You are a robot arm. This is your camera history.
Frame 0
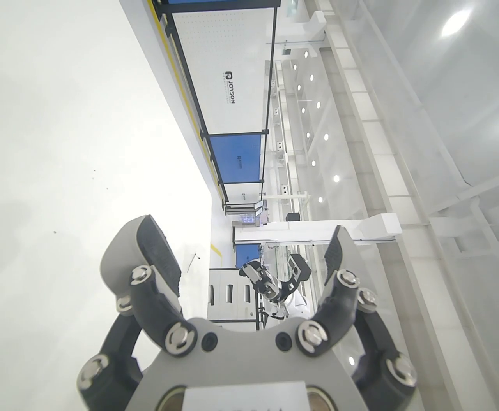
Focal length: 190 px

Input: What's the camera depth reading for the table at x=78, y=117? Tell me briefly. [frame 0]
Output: The table at x=78, y=117 sits about 21 centimetres away.
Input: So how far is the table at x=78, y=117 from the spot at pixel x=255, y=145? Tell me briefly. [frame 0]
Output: Somewhere around 304 centimetres.
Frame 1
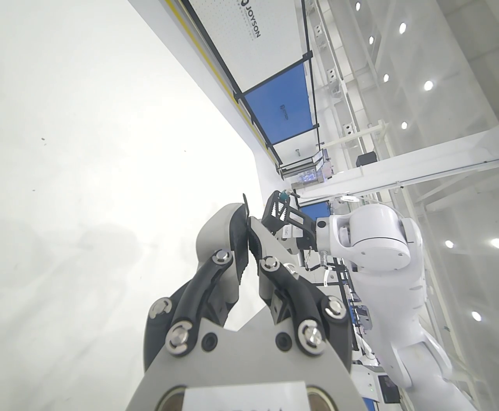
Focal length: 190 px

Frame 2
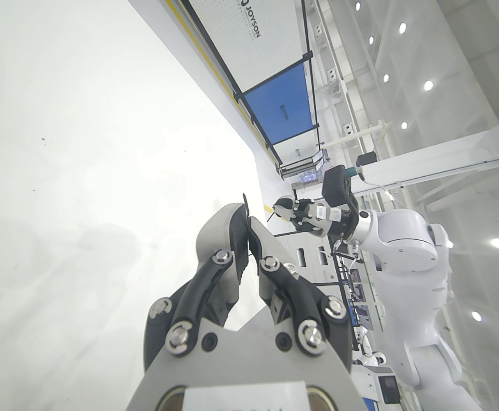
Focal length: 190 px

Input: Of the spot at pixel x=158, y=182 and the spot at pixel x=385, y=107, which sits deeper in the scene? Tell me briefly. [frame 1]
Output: Farther: the spot at pixel x=385, y=107
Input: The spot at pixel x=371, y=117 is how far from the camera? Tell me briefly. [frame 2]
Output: Approximately 488 centimetres.
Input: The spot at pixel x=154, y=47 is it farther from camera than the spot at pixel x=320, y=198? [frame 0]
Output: nope
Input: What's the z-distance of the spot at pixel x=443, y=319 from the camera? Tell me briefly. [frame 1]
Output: 385 centimetres or so.
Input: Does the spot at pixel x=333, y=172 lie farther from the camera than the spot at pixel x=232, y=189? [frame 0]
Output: yep
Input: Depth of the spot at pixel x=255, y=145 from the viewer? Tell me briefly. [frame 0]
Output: The spot at pixel x=255, y=145 sits about 302 centimetres away.
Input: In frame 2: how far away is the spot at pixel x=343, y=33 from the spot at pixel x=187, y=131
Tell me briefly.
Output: Estimated: 691 centimetres.
